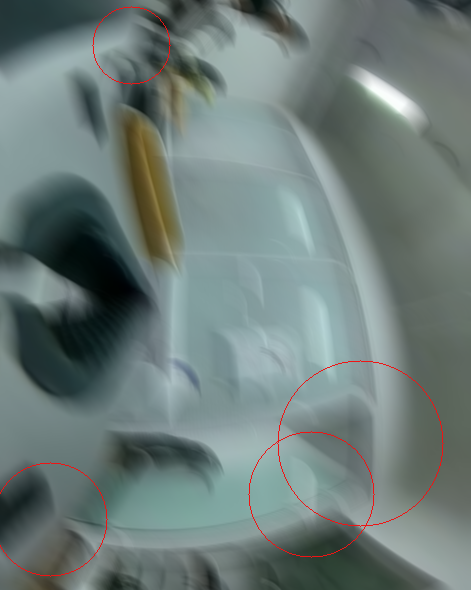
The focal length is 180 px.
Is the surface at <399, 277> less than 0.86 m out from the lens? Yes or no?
No.

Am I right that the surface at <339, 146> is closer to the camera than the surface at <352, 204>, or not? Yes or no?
No.

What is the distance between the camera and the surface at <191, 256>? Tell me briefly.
About 1.27 m.

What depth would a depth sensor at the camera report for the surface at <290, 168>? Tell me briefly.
1.86 m or so.

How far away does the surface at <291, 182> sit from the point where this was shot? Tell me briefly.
1.77 m, roughly.

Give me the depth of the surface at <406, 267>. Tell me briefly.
1.72 m or so.

